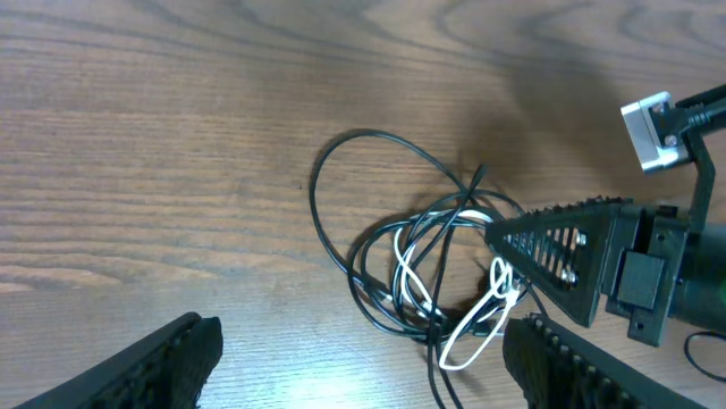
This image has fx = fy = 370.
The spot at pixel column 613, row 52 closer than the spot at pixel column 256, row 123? No
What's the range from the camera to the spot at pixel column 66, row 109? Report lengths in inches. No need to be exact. About 12 inches
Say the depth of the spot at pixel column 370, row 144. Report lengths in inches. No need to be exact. About 14 inches
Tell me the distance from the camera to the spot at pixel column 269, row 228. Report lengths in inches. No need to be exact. About 13 inches
